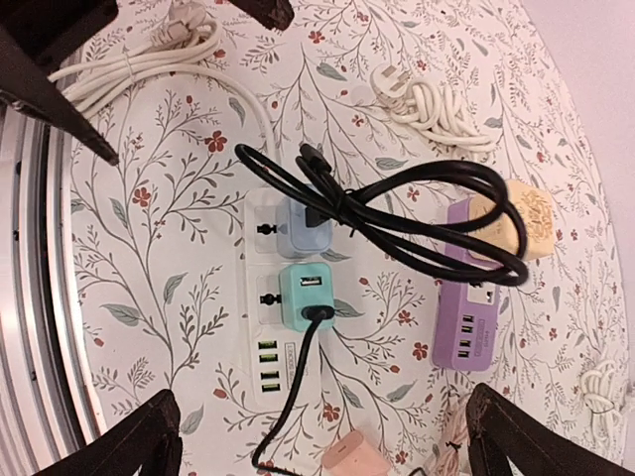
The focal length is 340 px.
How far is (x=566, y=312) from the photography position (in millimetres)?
344

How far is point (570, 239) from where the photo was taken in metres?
0.37

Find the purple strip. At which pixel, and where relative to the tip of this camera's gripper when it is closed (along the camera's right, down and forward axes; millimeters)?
(463, 342), offset (125, 40, 173)

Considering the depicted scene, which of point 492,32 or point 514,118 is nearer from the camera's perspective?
point 514,118

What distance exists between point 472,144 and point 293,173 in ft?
0.57

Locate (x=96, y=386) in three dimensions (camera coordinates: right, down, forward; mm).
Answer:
(-175, 118, 209)

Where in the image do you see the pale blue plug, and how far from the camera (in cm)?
[303, 226], 20.0 cm

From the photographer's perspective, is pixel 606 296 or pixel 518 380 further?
pixel 606 296

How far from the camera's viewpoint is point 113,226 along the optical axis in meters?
0.24

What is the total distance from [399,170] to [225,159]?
0.16 m

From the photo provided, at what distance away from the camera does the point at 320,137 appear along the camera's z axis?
0.970ft

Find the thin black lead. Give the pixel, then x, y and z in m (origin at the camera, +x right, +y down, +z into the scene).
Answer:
(303, 363), at (-0.011, 0.088, 0.222)

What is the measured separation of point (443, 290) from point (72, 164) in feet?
1.15

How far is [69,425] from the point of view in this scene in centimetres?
20.2

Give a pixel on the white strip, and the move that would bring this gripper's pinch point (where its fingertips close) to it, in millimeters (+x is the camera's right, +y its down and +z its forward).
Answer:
(266, 363), offset (-37, 35, 127)

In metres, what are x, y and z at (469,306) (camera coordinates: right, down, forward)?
(0.131, 0.062, 0.270)

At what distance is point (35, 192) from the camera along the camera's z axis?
8.72 inches

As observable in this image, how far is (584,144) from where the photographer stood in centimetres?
42.4

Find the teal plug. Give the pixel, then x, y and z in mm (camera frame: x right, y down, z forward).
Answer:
[311, 296], at (-5, 35, 194)

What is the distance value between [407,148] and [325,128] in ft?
0.27

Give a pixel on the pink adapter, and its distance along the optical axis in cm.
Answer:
(351, 458), 22.4 cm

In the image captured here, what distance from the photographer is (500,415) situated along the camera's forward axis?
72 mm
